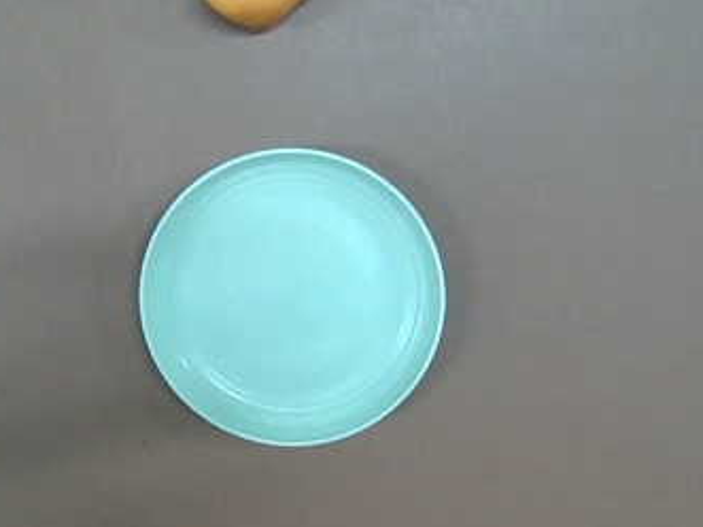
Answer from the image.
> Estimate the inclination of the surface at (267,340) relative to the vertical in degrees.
89
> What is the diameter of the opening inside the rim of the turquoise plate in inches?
7.1
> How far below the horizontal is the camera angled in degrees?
79
